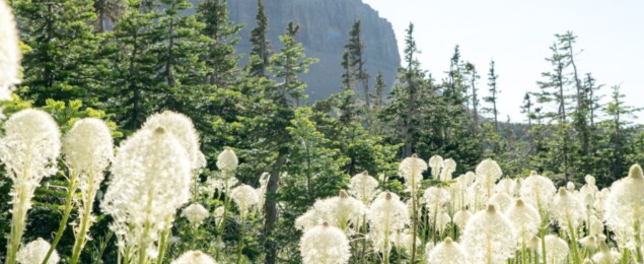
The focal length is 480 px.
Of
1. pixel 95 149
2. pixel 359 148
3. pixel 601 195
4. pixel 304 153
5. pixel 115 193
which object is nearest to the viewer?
pixel 115 193

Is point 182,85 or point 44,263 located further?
point 182,85

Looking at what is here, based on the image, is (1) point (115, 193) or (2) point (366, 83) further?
(2) point (366, 83)

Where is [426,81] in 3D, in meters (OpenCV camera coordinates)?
(7.48, -3.61, 34.85)

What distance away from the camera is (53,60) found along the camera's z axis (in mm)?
10981

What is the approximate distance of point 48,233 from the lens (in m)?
6.67

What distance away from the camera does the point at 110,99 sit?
42.3 ft

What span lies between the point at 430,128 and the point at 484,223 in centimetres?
2604

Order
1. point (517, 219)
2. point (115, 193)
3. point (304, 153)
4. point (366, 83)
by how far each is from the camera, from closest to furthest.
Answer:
1. point (115, 193)
2. point (517, 219)
3. point (304, 153)
4. point (366, 83)

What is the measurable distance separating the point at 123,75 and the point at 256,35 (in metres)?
19.2

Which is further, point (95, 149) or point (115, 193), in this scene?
point (95, 149)

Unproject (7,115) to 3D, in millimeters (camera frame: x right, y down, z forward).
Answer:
(-2923, -155, 4382)

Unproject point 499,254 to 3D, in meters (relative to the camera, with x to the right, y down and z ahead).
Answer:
(1.18, 0.82, 3.28)

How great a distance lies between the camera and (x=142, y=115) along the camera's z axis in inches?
487

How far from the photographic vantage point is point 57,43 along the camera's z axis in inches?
440

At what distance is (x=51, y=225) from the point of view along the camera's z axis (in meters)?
6.83

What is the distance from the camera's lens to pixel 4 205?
5833 mm

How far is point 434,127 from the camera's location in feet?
94.6

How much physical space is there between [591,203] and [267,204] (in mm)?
7573

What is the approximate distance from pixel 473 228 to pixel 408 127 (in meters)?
23.7

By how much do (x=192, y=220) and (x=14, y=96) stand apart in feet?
8.48

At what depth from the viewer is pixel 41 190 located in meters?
5.46

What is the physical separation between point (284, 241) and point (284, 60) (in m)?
7.72
